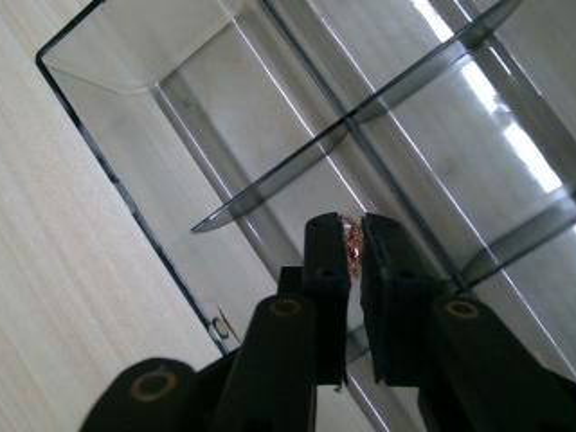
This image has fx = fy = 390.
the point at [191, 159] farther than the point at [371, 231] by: 5.5 cm
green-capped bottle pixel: green-capped bottle not found
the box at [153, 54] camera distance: 15.4 cm
